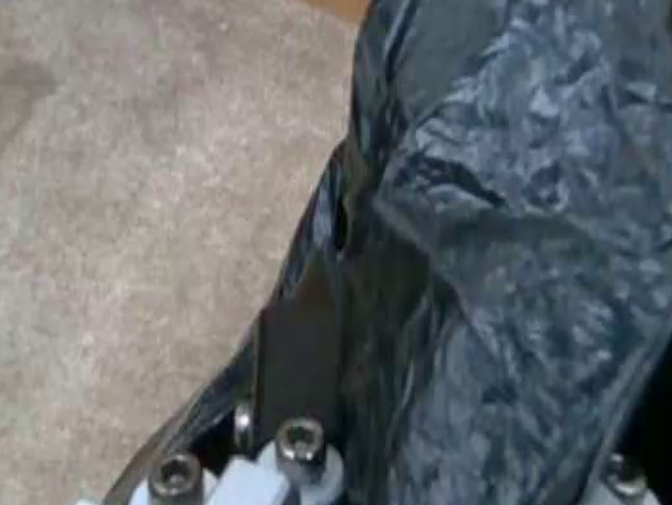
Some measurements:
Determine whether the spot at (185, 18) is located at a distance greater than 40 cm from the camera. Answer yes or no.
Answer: Yes.
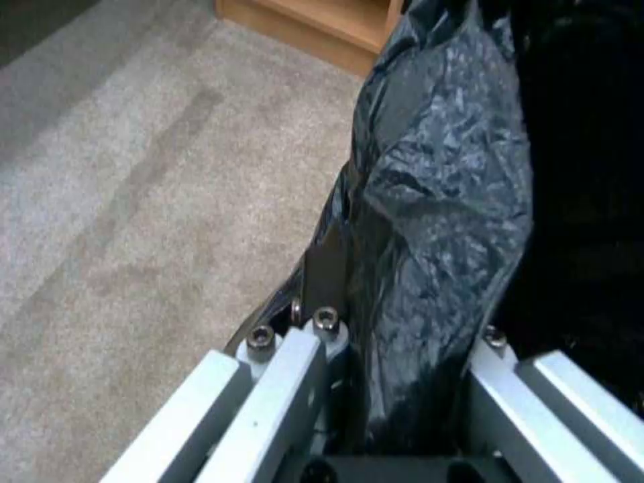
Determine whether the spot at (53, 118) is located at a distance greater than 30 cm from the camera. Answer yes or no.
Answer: Yes.
